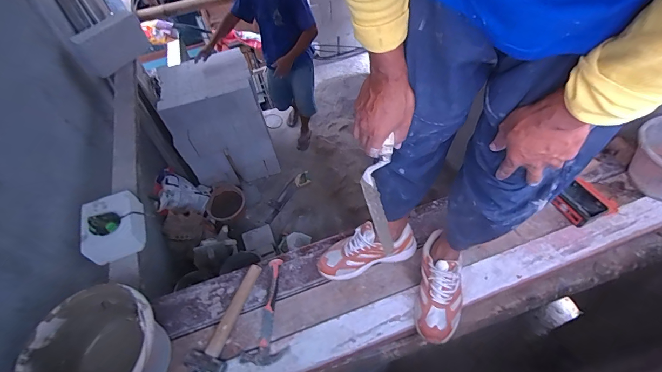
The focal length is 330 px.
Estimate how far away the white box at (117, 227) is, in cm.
111.8
